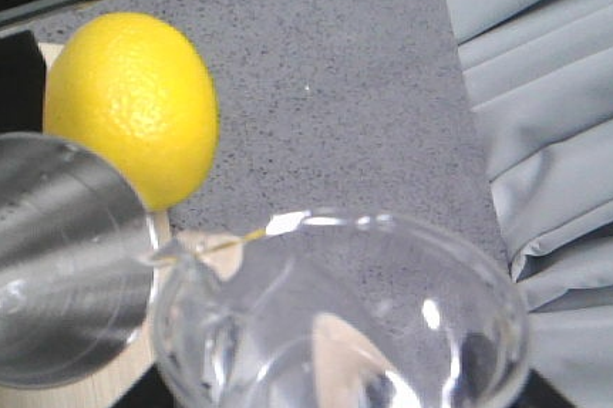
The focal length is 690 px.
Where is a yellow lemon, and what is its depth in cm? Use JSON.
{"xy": [128, 87], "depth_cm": 24.8}
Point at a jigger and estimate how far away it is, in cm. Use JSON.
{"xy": [24, 279], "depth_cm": 14.1}
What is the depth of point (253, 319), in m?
0.10
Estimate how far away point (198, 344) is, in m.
0.10
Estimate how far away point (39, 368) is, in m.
0.12
